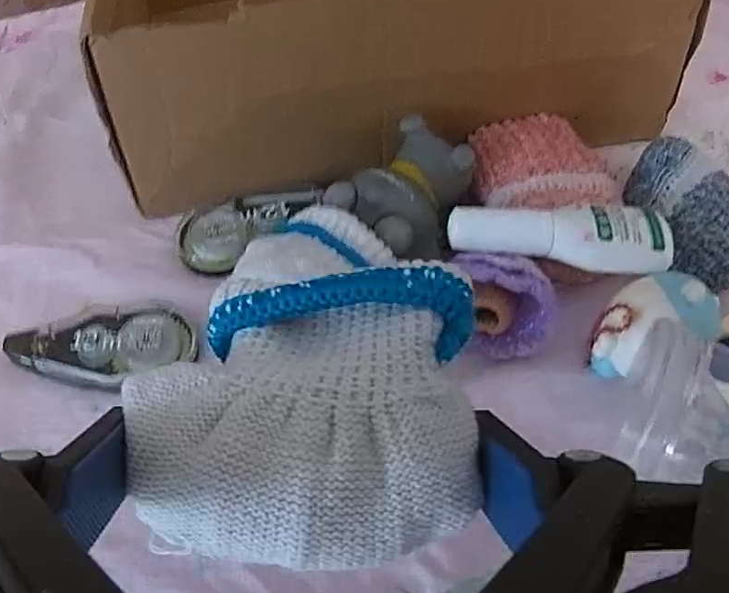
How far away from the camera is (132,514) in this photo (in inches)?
9.12

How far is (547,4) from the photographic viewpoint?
264mm

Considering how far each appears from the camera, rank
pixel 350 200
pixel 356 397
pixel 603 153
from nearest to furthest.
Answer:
pixel 356 397
pixel 350 200
pixel 603 153

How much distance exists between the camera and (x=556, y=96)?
31.1cm

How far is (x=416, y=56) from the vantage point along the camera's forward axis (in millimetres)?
273

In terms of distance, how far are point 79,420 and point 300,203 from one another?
0.141 m

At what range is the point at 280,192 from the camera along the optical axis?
0.319 m

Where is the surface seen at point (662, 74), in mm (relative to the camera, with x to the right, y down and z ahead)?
(155, -111, 314)

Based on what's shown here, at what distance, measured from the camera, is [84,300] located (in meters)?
0.290

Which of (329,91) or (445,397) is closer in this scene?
(445,397)

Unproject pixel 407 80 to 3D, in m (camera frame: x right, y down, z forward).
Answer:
(0.019, -0.092, 0.283)

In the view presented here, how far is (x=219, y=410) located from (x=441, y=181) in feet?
0.617

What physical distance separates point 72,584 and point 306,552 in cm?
5.7

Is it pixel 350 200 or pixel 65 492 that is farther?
pixel 350 200

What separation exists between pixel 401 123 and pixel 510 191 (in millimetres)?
56

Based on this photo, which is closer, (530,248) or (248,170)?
(530,248)

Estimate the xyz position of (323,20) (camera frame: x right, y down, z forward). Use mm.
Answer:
(-15, -107, 250)

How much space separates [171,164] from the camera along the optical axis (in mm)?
295

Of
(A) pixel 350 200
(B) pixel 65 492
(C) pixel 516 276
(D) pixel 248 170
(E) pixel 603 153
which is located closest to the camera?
(B) pixel 65 492

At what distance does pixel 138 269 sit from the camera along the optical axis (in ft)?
0.987

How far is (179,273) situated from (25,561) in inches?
9.48

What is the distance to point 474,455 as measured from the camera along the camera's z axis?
5.00 inches

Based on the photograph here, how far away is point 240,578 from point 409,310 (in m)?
0.135
